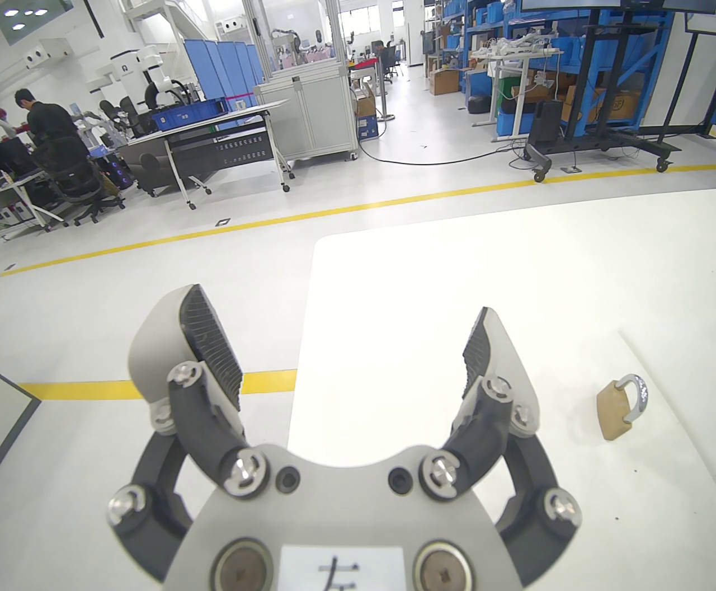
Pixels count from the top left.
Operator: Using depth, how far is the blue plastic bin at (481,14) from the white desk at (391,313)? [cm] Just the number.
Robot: 531.0
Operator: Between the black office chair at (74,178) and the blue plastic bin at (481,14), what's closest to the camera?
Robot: black office chair
